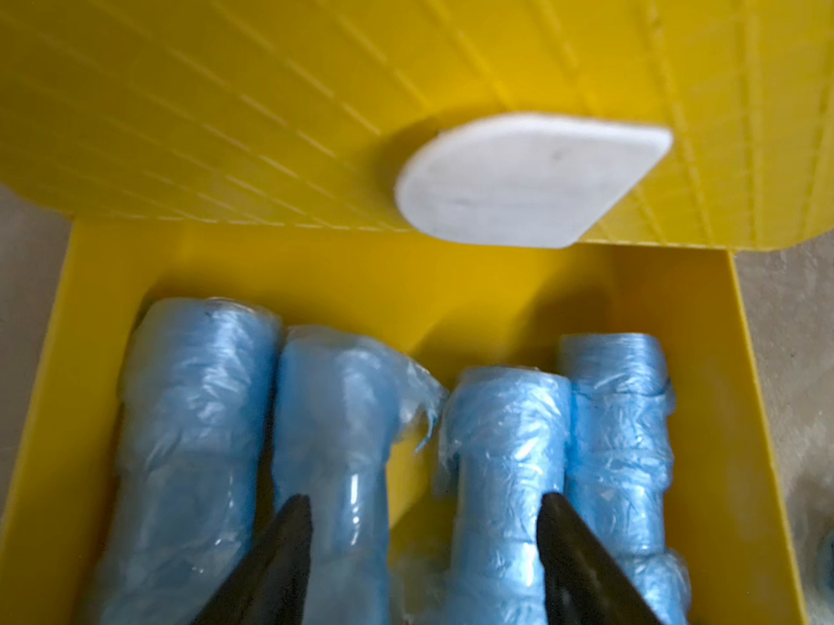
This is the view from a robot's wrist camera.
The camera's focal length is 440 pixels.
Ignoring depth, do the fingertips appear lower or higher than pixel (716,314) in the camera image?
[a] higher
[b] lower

[b] lower

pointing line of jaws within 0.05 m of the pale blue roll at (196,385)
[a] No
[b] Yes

[a] No

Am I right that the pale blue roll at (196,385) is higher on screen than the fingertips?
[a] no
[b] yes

[b] yes

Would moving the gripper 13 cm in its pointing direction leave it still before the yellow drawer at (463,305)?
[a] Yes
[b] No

[b] No

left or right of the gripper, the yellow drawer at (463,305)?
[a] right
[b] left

[a] right

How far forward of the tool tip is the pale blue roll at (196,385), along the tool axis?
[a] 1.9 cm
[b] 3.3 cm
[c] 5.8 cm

[b] 3.3 cm

